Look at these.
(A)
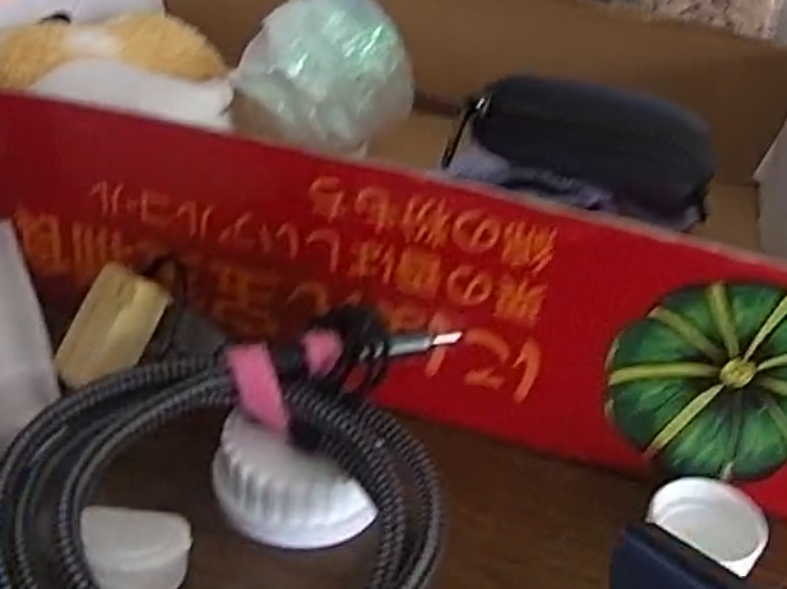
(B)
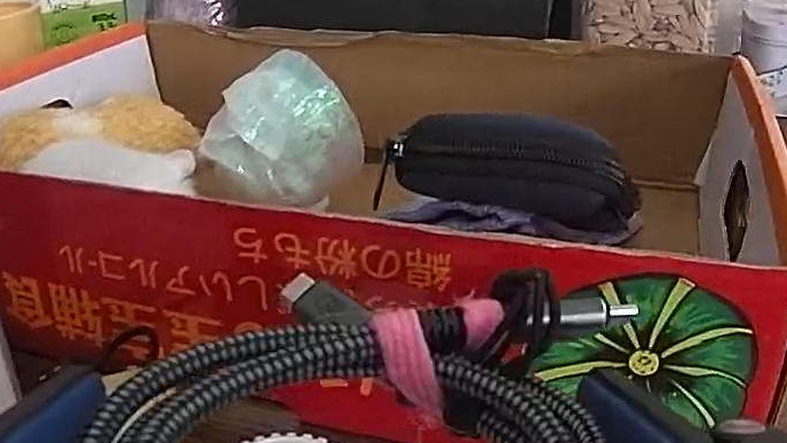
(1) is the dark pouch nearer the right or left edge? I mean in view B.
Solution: Right.
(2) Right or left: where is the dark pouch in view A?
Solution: Right.
